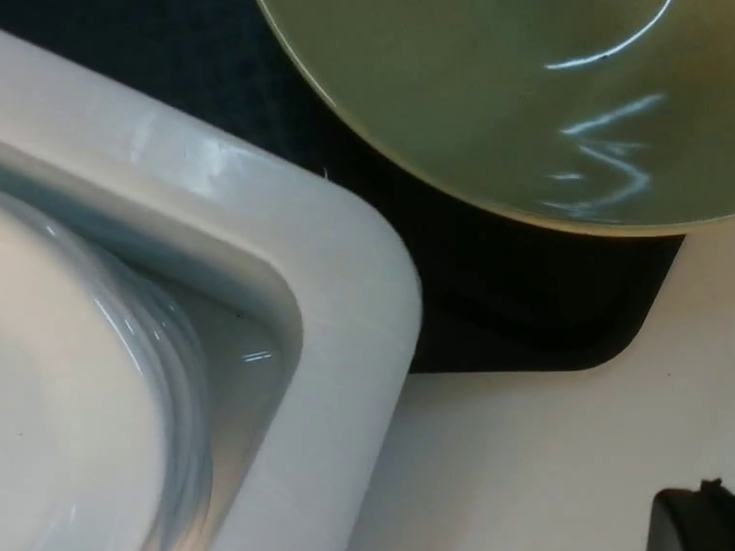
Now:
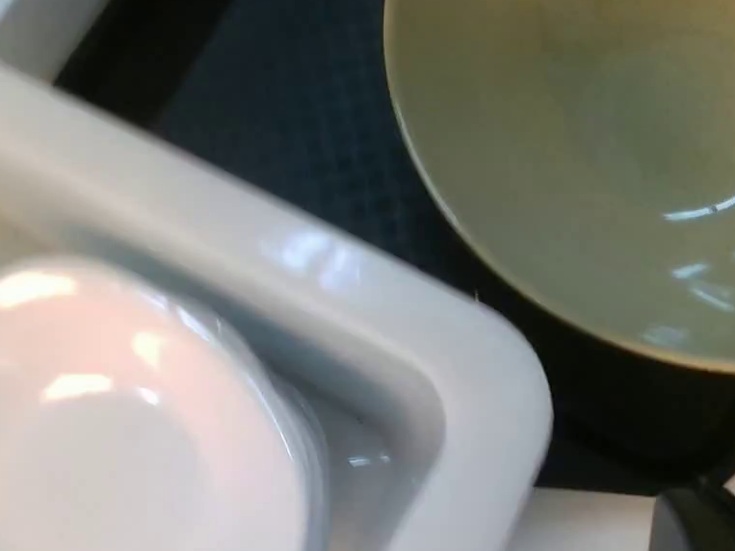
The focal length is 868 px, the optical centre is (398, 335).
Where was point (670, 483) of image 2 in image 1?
[566, 354]
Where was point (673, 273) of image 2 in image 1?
[559, 131]
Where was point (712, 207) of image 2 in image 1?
[601, 55]
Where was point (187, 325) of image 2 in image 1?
[3, 227]
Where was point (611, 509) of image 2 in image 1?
[508, 386]
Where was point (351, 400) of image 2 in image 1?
[221, 294]
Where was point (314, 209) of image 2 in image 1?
[166, 78]
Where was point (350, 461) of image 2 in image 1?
[238, 356]
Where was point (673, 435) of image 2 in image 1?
[568, 303]
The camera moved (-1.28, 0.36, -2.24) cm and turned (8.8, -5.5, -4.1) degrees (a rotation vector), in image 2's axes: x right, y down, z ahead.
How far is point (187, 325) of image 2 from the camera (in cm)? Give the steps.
In image 1: (3, 227)
Lens distortion: small
Corrected for the turn = (3, 227) rotated by (-8.8, 5.5, 4.1) degrees = (106, 339)
Disparity in x = 106 − 187 = -81 px
Pixels from centre = 106 − 398 = -292 px
Depth = (focal length × move right − pixels from centre × move ahead) / disparity = (868 × (-1.28) − (-292) × (-2.24)) / (-81) = (-1111.04 − 654.08) / (-81) = -1765.12 / (-81) = 21.8 cm
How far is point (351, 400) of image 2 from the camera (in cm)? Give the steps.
In image 1: (221, 294)
Lens distortion: small
Corrected for the turn = (221, 294) rotated by (-8.8, 5.5, 4.1) degrees = (305, 418)
Disparity in x = 305 − 351 = -46 px
Pixels from centre = 305 − 398 = -93 px
Depth = (focal length × move right − pixels from centre × move ahead) / disparity = (868 × (-1.28) − (-93) × (-2.24)) / (-46) = (-1111.04 − 208.32) / (-46) = -1319.36 / (-46) = 28.7 cm
